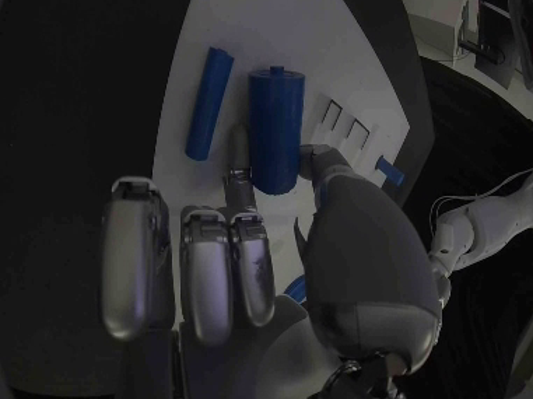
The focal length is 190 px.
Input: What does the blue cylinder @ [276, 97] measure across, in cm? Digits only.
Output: 3.1
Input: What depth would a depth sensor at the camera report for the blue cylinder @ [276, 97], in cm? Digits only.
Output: 9.8
